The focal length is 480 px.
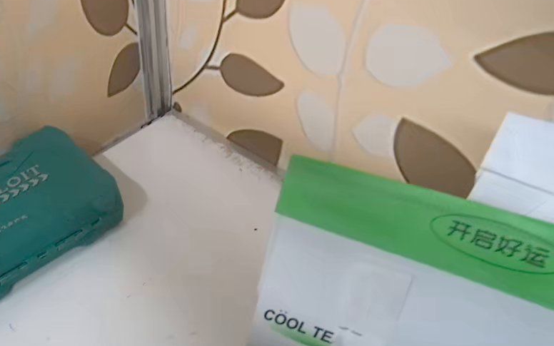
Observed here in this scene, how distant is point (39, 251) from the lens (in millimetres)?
488

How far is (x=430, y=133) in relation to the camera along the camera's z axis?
539 millimetres

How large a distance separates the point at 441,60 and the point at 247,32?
0.220 metres

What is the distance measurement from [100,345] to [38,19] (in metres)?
0.398

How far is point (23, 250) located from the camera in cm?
47.4

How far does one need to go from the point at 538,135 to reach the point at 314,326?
0.185m

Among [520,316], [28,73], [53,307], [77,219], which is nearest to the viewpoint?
[520,316]

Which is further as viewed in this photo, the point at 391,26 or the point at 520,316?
the point at 391,26

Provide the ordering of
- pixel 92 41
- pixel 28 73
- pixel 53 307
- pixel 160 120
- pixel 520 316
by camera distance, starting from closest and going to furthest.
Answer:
pixel 520 316, pixel 53 307, pixel 28 73, pixel 92 41, pixel 160 120

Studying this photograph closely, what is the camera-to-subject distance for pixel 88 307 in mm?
482

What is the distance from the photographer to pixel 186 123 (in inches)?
29.63

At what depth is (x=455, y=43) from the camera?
0.491 m

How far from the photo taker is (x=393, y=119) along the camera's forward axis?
1.804 feet

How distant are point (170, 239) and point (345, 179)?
13.76 inches

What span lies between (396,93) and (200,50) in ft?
0.886

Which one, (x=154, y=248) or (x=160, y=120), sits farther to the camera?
(x=160, y=120)

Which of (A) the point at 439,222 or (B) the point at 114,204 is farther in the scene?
(B) the point at 114,204

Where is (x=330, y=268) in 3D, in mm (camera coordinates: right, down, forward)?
(26, 48, 273)

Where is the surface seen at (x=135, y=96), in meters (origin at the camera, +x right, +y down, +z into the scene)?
(-0.231, -0.119, 0.770)

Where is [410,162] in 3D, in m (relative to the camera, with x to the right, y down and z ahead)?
(0.127, -0.008, 0.563)

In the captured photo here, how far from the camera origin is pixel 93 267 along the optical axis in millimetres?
522

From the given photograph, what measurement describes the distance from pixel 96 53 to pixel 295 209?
1.710ft

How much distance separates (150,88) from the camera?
755mm
